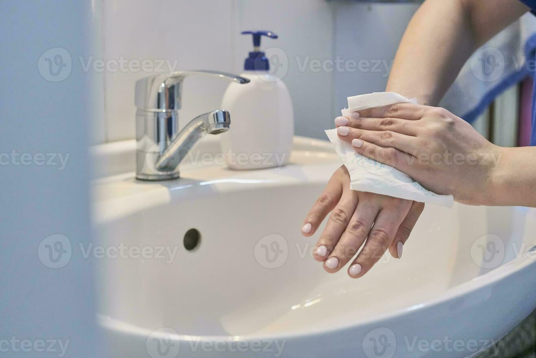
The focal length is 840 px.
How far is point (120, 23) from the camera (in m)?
1.085
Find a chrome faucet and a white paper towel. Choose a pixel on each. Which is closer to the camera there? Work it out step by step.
Chrome faucet: pixel (165, 123), depth: about 103.6 cm
White paper towel: pixel (374, 169), depth: about 88.0 cm
Depths: 88.0 < 103.6
Closer: white paper towel
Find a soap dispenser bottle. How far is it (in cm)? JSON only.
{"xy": [258, 115], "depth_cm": 112.9}
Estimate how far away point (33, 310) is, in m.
0.517
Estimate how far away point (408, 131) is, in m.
0.886
